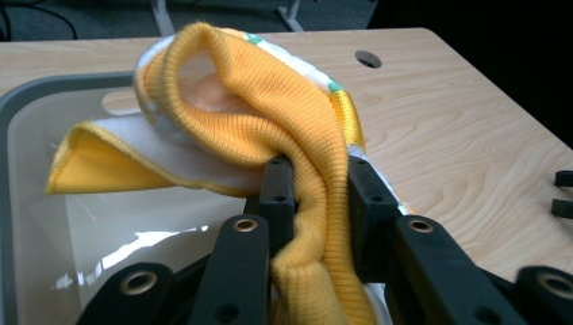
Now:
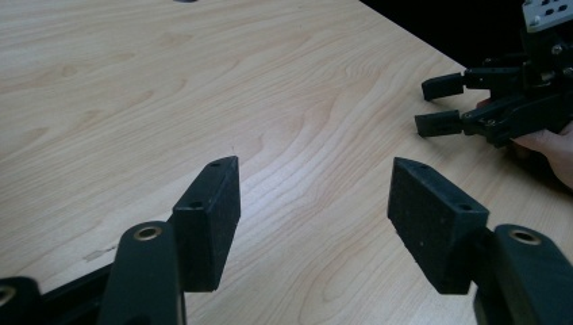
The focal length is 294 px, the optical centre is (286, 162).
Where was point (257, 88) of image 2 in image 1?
[432, 150]
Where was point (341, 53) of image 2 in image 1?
[486, 131]
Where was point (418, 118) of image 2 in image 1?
[555, 201]
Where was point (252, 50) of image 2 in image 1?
[423, 117]
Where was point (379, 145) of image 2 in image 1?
[522, 215]
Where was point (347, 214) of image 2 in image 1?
[505, 262]
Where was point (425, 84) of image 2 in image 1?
[559, 174]
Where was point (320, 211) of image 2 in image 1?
[487, 255]
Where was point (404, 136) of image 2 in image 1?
[541, 212]
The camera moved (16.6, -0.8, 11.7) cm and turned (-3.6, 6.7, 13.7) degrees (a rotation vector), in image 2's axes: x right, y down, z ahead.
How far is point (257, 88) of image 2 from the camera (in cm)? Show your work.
In image 1: (432, 150)
Lens distortion: small
Corrected for the turn = (432, 150) rotated by (3.6, -6.7, -13.7) degrees = (384, 104)
Disparity in x = 384 - 257 = 127 px
Pixels from centre = 384 - 286 = 98 px
Depth = (focal length · move right - pixels from centre · move ahead) / disparity = (294 · 16.6 - 98 · 11.7) / 127 = (4880.4 - 1146.6) / 127 = 3733.8 / 127 = 29.4 cm
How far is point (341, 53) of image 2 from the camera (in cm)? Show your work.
In image 1: (486, 131)
Lens distortion: small
Corrected for the turn = (486, 131) rotated by (3.6, -6.7, -13.7) degrees = (428, 75)
Disparity in x = 428 - 341 = 87 px
Pixels from centre = 428 - 286 = 142 px
Depth = (focal length · move right - pixels from centre · move ahead) / disparity = (294 · 16.6 - 142 · 11.7) / 87 = (4880.4 - 1661.4) / 87 = 3219 / 87 = 37.0 cm
